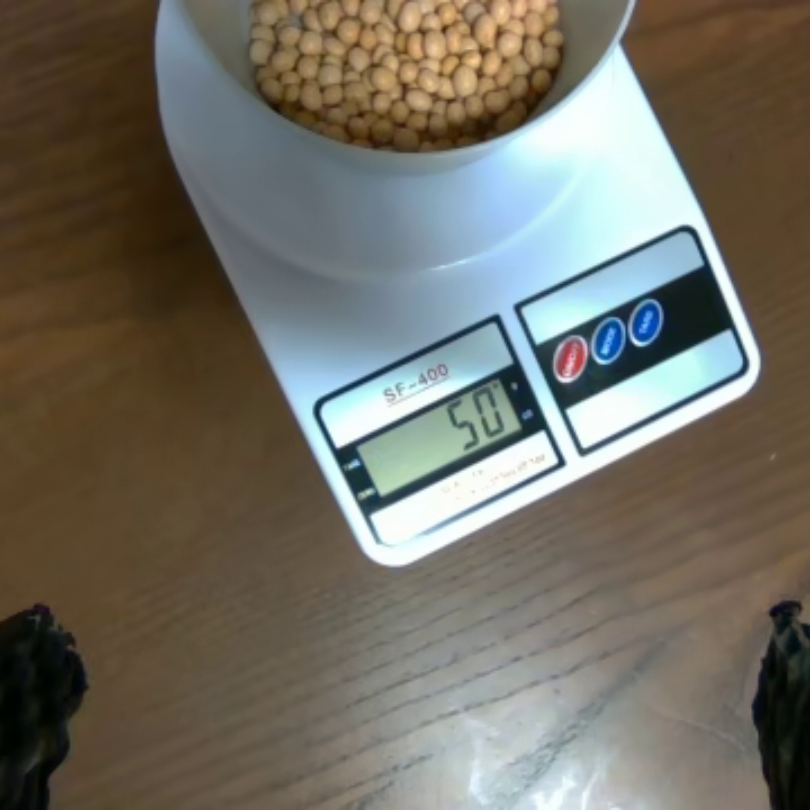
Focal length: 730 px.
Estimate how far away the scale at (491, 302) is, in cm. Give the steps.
True span ≈ 15.0 cm
Opposite edges: (243, 303), (649, 108)
Apparent span = sqrt((649 - 243)^2 + (303 - 108)^2) = 450 px
Distance = focal length * true span / apparent span = 730 * 15.0 / 450 = 24.3 cm
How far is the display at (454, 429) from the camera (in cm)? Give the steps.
True span ≈ 5.2 cm
Opposite edges: (369, 469), (511, 403)
Apparent span = sqrt((511 - 369)^2 + (469 - 403)^2) = 157 px
Distance = focal length * true span / apparent span = 730 * 5.2 / 157 = 24.2 cm
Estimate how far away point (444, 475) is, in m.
0.24
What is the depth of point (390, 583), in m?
0.26
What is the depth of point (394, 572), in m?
0.26
